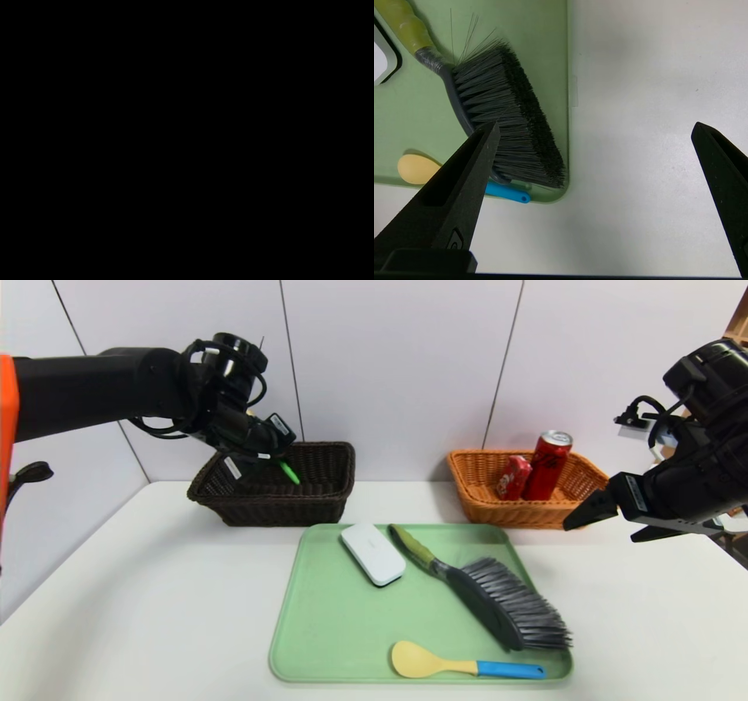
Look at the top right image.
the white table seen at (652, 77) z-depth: 9.6in.
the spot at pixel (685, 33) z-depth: 9.0in.
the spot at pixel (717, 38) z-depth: 8.8in.
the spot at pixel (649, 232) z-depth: 11.0in.
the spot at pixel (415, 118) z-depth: 12.6in.
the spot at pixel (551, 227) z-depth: 12.2in.
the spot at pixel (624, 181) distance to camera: 10.8in.
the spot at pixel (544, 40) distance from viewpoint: 10.2in.
